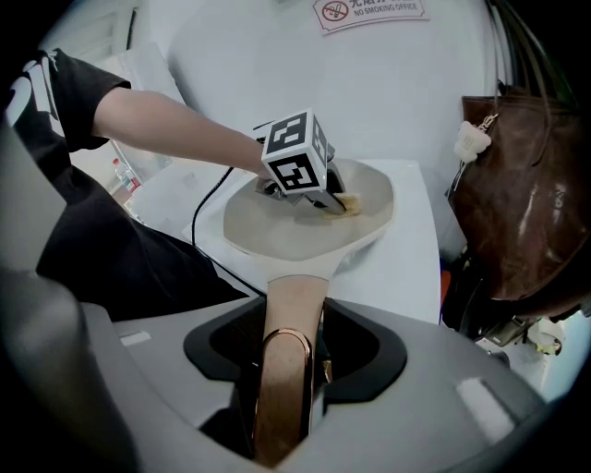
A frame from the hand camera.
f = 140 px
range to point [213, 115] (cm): 46.3
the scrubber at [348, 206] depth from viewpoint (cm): 26.8
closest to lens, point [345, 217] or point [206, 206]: point [345, 217]
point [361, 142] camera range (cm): 33.6
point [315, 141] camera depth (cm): 14.0
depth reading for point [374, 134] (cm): 30.1
